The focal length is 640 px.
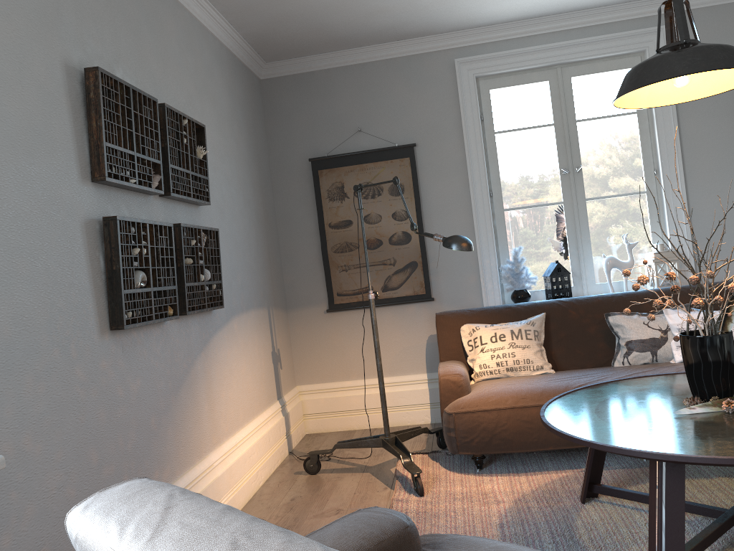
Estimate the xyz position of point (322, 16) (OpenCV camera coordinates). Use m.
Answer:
(-0.28, -1.58, 3.94)

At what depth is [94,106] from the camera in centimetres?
230

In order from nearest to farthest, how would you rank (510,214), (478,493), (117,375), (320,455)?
(117,375)
(478,493)
(320,455)
(510,214)

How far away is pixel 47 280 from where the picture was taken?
6.53 ft

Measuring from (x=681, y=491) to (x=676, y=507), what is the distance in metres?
0.05

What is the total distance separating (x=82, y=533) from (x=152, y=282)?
1.59 m

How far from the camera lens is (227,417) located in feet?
10.9

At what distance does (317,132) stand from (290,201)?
550 mm

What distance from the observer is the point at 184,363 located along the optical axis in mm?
2893

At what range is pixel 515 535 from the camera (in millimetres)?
2499

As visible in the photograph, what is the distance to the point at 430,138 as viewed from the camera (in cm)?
458

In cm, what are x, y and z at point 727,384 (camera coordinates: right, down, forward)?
(131, 41, 231)

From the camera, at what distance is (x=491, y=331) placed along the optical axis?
377 cm

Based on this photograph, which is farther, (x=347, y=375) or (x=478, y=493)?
(x=347, y=375)

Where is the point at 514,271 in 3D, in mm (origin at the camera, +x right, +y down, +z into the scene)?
(1000, 1, 4316)

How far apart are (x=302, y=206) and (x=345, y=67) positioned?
3.50 ft

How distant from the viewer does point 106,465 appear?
219 centimetres

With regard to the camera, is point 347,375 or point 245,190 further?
point 347,375

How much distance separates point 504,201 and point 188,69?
2.35 metres

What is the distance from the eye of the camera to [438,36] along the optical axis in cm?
449

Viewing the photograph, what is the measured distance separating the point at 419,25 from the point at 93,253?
9.49 ft

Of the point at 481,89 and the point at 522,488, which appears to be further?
the point at 481,89

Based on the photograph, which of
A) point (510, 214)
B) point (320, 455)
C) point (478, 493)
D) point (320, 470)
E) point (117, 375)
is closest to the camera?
point (117, 375)
